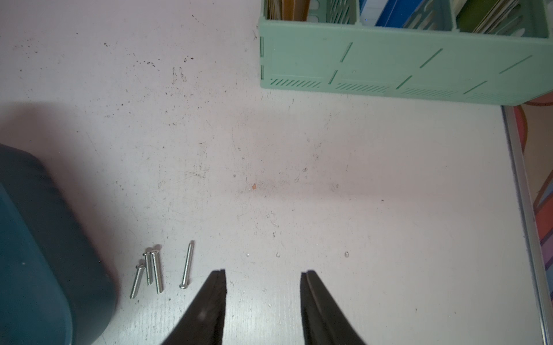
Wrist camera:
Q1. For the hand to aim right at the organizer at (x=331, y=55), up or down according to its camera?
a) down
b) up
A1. b

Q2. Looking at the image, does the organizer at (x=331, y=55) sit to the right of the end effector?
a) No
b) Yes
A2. b

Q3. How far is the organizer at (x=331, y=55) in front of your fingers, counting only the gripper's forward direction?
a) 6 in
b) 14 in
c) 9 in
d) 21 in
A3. a

